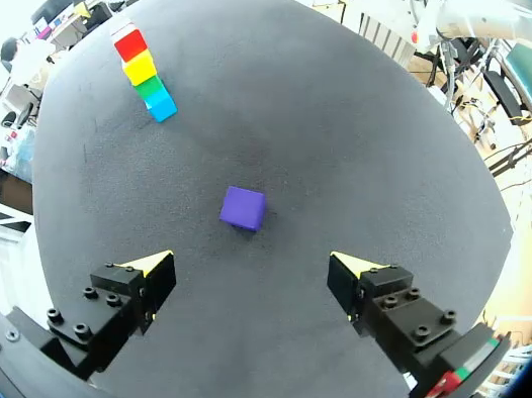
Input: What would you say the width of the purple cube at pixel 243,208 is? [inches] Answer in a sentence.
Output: Side to side, the width of the purple cube at pixel 243,208 is about 1.4 inches.
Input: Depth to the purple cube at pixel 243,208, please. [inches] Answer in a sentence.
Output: The z-distance from the camera to the purple cube at pixel 243,208 is 6.8 inches.
